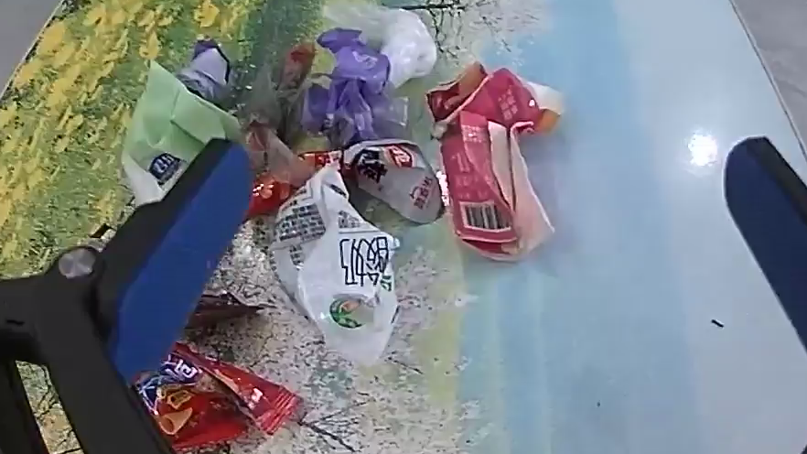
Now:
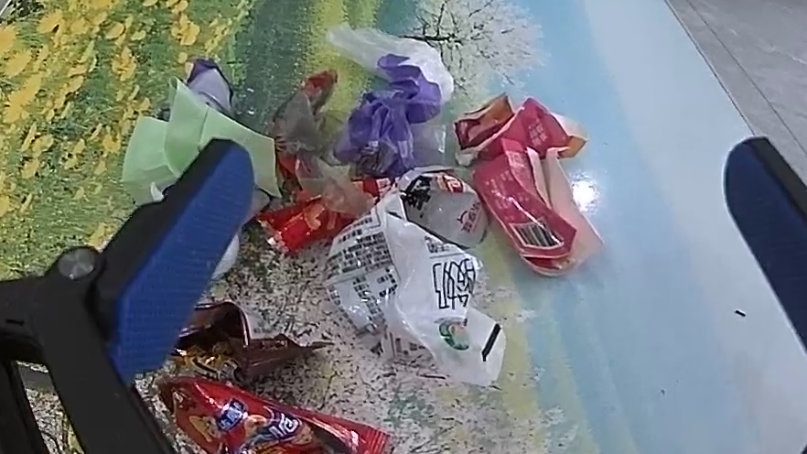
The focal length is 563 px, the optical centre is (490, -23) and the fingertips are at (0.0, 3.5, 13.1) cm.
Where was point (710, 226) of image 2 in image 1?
[701, 217]
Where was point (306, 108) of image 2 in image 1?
[269, 83]
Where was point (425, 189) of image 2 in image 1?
[375, 163]
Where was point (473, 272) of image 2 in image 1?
[389, 251]
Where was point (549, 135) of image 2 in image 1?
[520, 108]
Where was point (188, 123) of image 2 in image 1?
[162, 99]
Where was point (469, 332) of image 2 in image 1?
[372, 311]
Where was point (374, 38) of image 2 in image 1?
[366, 11]
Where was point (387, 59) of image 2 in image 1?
[335, 34]
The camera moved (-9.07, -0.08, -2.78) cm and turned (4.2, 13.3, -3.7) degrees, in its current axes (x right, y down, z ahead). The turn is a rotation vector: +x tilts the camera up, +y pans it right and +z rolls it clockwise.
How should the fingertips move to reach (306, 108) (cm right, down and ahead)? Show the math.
Same point in image 1: (269, 83)
Lens distortion: large, but it has little effect on this depth
Without the rotation = (269, 83) rotated by (-4.2, -13.3, 3.7) degrees = (85, 123)
Parallax in x = 85 - 306 = -221 px
Pixels from centre = 85 - 490 = -405 px
Depth = (focal length * move right - pixels from centre * move ahead) / parallax = (563 * (-9.07) - (-405) * (-2.78)) / (-221) = (-5106.41 - 1125.9) / (-221) = -6232.31 / (-221) = 28.2 cm
Right of the camera ≈ -9.7 cm
Down from the camera ≈ 6.9 cm
Offset = (right, down, depth) - fingertips = (-9.7, 6.9, 28.2) - (0.0, 3.5, 13.1) = (-9.7, 3.4, 15.1) cm
Would the fingertips close on that exact spot? no
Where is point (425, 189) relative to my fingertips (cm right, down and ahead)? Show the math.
Same point in image 1: (375, 163)
Lens distortion: small
Without the rotation = (375, 163) rotated by (-4.2, -13.3, 3.7) degrees = (209, 215)
Parallax in x = 209 - 425 = -216 px
Pixels from centre = 209 - 490 = -281 px
Depth = (focal length * move right - pixels from centre * move ahead) / parallax = (563 * (-9.07) - (-281) * (-2.78)) / (-216) = (-5106.41 - 781.18) / (-216) = -5887.59 / (-216) = 27.3 cm
Right of the camera ≈ -3.3 cm
Down from the camera ≈ 10.9 cm
Offset = (right, down, depth) - fingertips = (-3.3, 10.9, 27.3) - (0.0, 3.5, 13.1) = (-3.3, 7.4, 14.2) cm
Would the fingertips close on that exact spot? no
